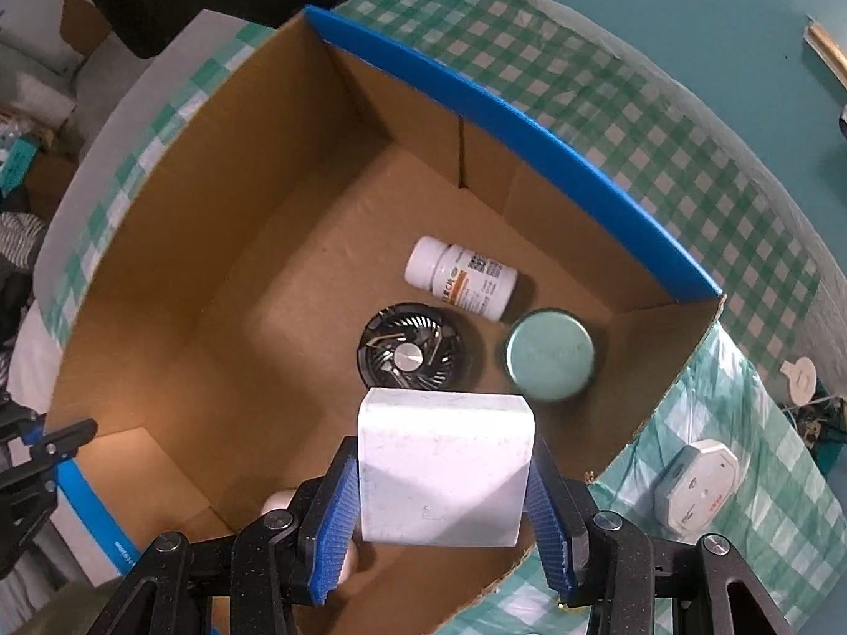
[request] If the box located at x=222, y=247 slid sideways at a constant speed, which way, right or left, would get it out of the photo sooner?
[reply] left
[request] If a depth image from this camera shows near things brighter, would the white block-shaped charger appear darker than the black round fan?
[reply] no
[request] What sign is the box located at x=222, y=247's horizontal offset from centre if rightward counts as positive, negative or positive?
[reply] negative
